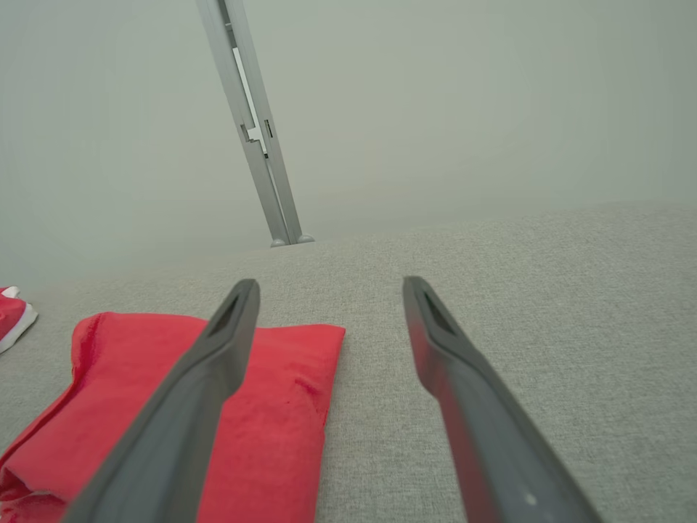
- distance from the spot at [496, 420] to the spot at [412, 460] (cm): 16.0
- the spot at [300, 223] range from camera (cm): 82.0
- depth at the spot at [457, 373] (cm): 7.9
